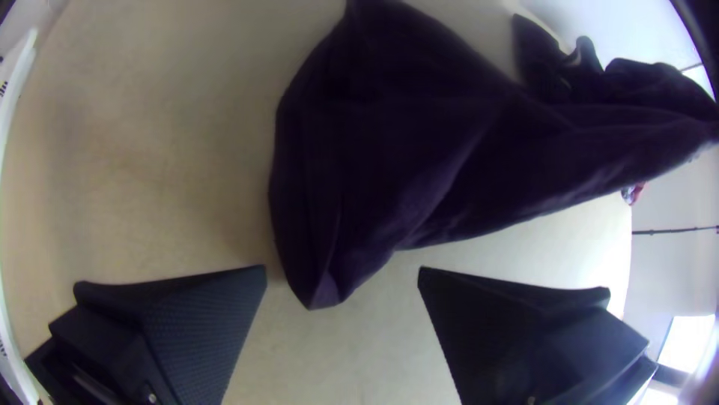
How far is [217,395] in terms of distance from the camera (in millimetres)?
63

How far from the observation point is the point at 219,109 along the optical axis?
0.153m

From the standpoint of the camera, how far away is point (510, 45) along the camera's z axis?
0.234 metres

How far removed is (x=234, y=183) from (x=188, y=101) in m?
0.072

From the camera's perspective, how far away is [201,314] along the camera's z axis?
0.199ft

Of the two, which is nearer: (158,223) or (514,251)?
(158,223)

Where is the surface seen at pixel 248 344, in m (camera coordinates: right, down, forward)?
(-0.062, 0.091, 0.147)

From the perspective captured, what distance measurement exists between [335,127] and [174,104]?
118 millimetres

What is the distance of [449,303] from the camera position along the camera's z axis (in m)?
0.082

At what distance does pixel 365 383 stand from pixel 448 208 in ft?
0.464

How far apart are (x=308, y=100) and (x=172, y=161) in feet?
0.324

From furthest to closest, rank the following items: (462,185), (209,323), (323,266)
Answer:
(462,185) > (323,266) > (209,323)

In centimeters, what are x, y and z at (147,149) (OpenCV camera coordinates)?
(-13.4, -4.0, 13.9)

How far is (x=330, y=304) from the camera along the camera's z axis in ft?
0.507

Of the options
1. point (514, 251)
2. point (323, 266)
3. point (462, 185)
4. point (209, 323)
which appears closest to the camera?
point (209, 323)

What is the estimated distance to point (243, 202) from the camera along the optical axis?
153 millimetres

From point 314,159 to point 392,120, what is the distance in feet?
0.170

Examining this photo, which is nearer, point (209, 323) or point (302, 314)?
point (209, 323)

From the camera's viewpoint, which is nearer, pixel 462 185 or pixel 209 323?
pixel 209 323

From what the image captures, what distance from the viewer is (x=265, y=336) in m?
0.150

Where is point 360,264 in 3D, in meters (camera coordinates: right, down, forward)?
(0.010, 0.030, 0.136)

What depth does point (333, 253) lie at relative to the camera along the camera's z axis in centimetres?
13.3

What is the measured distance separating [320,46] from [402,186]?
0.419 ft
